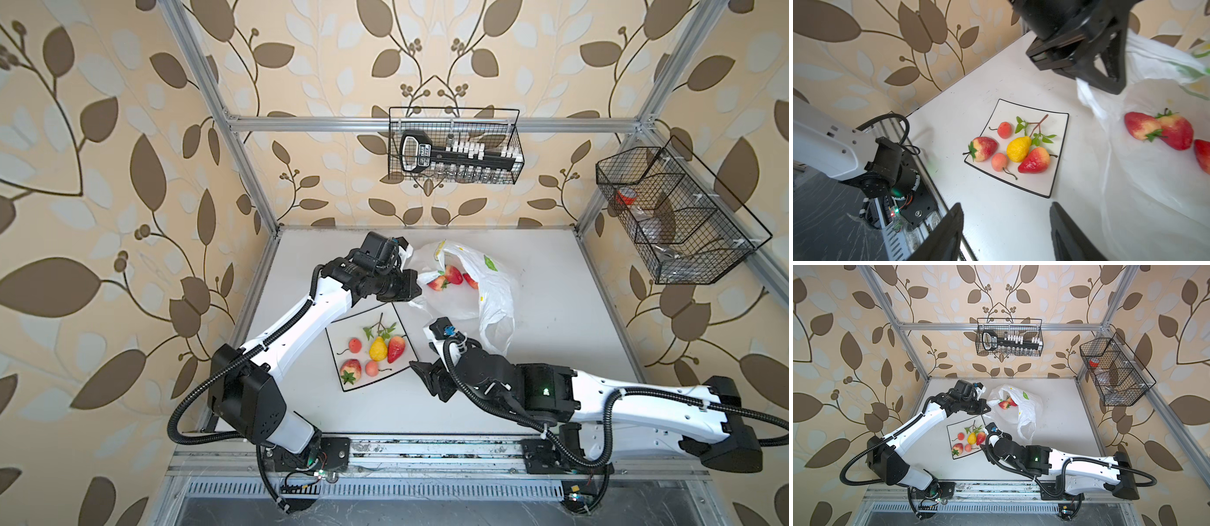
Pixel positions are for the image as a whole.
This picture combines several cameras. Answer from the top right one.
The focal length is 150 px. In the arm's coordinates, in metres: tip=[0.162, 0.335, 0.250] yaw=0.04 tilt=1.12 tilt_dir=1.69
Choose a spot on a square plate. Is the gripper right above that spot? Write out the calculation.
Square plate: pixel (1037, 185)
Where the gripper would land: (1022, 233)
Offset right in the image: about 0.039 m
Offset up in the image: about 0.083 m
Image right, in the arm's axes = (cos(yaw), sin(yaw)) = (cos(0.04), sin(0.04)) = (0.999, 0.040)
Image up, in the arm's axes = (-sin(yaw), cos(yaw)) = (-0.040, 0.999)
Move = offset right * image right + offset up * image up = 0.039 * (0.999, 0.040) + 0.083 * (-0.040, 0.999) = (0.036, 0.084) m
New position = tip + move = (0.162, 0.335) + (0.036, 0.084) = (0.198, 0.419) m
Length of the move = sqrt(0.036^2 + 0.084^2) = 0.091 m
Lined up (within 0.02 m)? 0.091 >= 0.02, so no
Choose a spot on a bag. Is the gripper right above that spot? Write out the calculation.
Bag: pixel (1143, 180)
Where the gripper would land: (1022, 233)
Offset right in the image: about 0.255 m
Offset up in the image: about 0.082 m
Image right, in the arm's axes = (cos(yaw), sin(yaw)) = (cos(0.04), sin(0.04)) = (0.999, 0.040)
Image up, in the arm's axes = (-sin(yaw), cos(yaw)) = (-0.040, 0.999)
Move = offset right * image right + offset up * image up = 0.255 * (0.999, 0.040) + 0.082 * (-0.040, 0.999) = (0.251, 0.092) m
New position = tip + move = (0.162, 0.335) + (0.251, 0.092) = (0.413, 0.427) m
Length of the move = sqrt(0.251^2 + 0.092^2) = 0.267 m
Lined up (within 0.02 m)? 0.267 >= 0.02, so no
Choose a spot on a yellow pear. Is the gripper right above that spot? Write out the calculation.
Yellow pear: pixel (1018, 148)
Where the gripper would land: (1022, 233)
Offset right in the image: about 0.006 m, after correcting for the viewing angle (in raw pixels, the point is left of the landing spot)
Offset up in the image: about 0.147 m
Image right, in the arm's axes = (cos(yaw), sin(yaw)) = (cos(0.04), sin(0.04)) = (0.999, 0.040)
Image up, in the arm's axes = (-sin(yaw), cos(yaw)) = (-0.040, 0.999)
Move = offset right * image right + offset up * image up = 0.006 * (0.999, 0.040) + 0.147 * (-0.040, 0.999) = (0.000, 0.147) m
New position = tip + move = (0.162, 0.335) + (0.000, 0.147) = (0.162, 0.482) m
Length of the move = sqrt(0.000^2 + 0.147^2) = 0.147 m
Lined up (within 0.02 m)? 0.147 >= 0.02, so no
